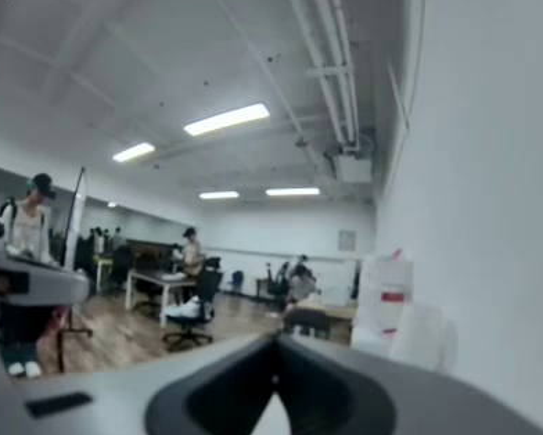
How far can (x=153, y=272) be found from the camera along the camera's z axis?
3.52 m

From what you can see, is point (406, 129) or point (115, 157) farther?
point (115, 157)

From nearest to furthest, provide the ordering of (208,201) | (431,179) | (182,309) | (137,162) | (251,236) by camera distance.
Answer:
(431,179), (182,309), (137,162), (251,236), (208,201)

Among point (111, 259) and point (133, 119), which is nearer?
point (133, 119)

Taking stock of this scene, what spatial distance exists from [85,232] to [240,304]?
4.71 m

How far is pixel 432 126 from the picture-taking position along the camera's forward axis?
2.247 feet

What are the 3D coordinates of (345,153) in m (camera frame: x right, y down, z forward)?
(1.098, -0.974, 2.954)

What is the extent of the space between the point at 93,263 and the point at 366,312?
584.1 centimetres

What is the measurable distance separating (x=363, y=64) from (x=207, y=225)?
6.43m

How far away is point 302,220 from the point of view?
587.8 cm

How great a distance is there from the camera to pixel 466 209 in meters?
0.44

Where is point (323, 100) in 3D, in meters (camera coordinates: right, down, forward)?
(0.745, -1.723, 2.804)

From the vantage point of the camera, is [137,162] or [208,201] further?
[208,201]

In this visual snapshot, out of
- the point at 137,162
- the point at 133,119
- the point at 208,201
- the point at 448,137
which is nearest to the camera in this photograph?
the point at 448,137

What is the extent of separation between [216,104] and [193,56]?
3.073 ft

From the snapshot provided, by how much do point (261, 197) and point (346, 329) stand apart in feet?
13.73

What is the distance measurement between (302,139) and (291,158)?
1695 millimetres

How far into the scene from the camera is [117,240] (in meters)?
5.30

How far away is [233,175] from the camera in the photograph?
223.65 inches

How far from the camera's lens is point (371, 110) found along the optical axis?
2744mm

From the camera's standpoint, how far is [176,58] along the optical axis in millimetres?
2297

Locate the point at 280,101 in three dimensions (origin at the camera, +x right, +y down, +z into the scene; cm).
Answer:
(12.9, -177.6, 299.1)

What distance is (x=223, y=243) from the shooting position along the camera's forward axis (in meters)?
6.70
